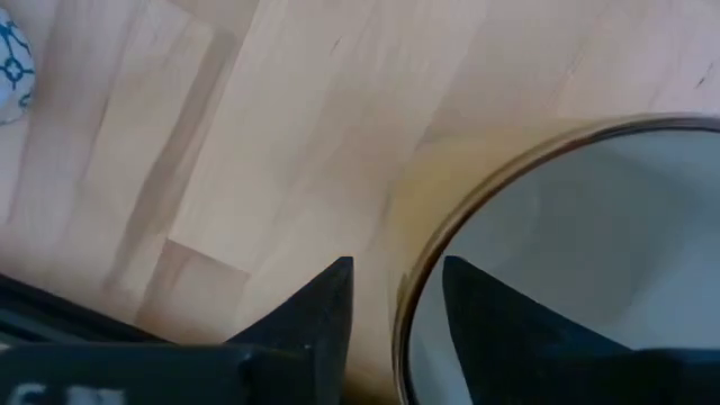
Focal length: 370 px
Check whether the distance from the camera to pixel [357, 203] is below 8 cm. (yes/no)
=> no
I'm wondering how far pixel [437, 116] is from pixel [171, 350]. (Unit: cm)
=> The vector from pixel [171, 350] to pixel [437, 116] has a length of 16.4 cm.
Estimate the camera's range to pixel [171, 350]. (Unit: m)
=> The depth of pixel [171, 350] is 0.035 m.
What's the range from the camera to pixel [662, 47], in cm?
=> From the lens, pixel [662, 47] is about 17.3 cm away.
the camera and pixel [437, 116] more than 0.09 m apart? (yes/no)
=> yes
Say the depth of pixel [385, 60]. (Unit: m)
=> Pixel [385, 60] has a depth from the camera of 0.171 m.
